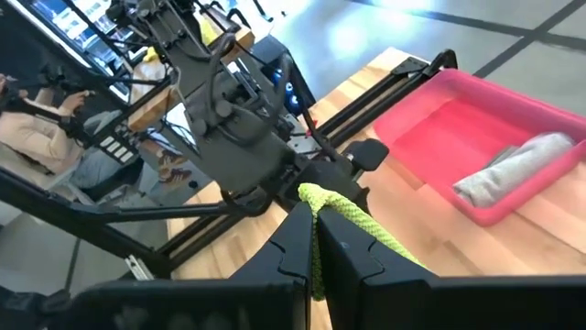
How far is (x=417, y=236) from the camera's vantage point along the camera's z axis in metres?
0.46

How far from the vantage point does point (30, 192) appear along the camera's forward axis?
483 millimetres

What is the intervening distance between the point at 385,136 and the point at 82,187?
5.940 ft

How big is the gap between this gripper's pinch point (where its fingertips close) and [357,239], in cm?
3.4

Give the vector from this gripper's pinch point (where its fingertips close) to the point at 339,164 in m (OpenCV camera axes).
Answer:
(0.033, -0.020, 0.171)

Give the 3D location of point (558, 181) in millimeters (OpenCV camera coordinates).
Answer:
(380, 23, 420)

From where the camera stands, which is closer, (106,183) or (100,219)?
(100,219)

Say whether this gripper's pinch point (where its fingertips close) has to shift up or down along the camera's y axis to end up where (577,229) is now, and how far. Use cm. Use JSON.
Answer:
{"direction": "down", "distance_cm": 6.3}

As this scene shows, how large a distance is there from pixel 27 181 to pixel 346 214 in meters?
0.60

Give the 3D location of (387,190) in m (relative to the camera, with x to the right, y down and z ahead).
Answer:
(0.173, 0.044, 0.542)

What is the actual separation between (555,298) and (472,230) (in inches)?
18.50

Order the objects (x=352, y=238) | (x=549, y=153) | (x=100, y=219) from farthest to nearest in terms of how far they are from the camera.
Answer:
(x=100, y=219) > (x=549, y=153) > (x=352, y=238)

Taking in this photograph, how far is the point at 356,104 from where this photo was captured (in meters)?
0.69

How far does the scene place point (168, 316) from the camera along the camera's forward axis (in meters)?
0.03

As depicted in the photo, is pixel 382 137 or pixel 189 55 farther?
pixel 382 137

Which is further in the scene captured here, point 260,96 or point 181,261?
point 181,261

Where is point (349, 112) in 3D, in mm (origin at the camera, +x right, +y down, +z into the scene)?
(129, -124, 681)

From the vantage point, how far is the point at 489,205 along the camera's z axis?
0.41m

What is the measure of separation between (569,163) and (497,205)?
10.9 centimetres

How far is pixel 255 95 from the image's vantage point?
0.987 feet

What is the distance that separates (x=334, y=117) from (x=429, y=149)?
22.8 cm

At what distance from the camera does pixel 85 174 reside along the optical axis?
5.659ft

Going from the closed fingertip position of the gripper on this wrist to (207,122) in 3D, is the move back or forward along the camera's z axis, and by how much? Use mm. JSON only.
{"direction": "forward", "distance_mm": 160}

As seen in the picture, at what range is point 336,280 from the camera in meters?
0.08

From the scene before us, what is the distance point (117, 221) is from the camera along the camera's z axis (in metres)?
0.56

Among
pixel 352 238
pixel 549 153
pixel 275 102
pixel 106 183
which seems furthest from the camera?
pixel 106 183

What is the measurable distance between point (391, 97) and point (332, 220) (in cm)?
62.8
